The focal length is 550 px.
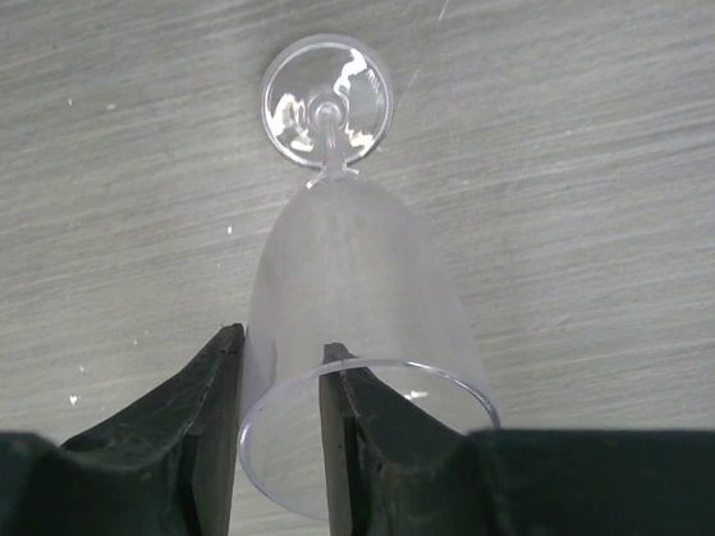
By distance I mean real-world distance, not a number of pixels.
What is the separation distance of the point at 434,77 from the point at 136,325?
0.228m

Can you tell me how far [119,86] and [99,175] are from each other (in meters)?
0.051

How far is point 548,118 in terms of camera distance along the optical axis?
0.993 feet

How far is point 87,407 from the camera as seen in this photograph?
1.194 feet

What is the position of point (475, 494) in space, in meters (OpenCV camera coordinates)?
(0.008, 0.015, 0.038)

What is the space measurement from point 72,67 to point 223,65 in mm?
77

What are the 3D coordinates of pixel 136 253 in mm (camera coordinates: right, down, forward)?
(-132, -8, 316)

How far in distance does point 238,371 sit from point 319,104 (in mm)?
195

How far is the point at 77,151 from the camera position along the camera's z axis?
285 millimetres

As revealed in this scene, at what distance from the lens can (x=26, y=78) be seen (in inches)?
10.48

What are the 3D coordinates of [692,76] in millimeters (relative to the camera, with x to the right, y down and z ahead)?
(167, -96, 300)

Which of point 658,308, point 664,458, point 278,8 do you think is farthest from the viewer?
point 658,308

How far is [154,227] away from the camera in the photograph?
309 mm

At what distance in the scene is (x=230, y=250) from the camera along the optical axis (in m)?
0.320

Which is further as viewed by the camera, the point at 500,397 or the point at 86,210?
the point at 500,397

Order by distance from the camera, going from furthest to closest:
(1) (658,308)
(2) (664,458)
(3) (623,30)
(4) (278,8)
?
(1) (658,308), (3) (623,30), (4) (278,8), (2) (664,458)

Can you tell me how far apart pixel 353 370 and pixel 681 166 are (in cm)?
28.5

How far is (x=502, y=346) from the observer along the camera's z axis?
0.368m

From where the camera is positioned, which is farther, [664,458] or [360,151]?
[360,151]

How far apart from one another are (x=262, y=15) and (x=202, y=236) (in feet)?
0.403

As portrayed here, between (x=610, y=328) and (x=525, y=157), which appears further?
(x=610, y=328)

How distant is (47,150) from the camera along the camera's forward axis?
11.16 inches

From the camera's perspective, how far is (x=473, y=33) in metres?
0.280
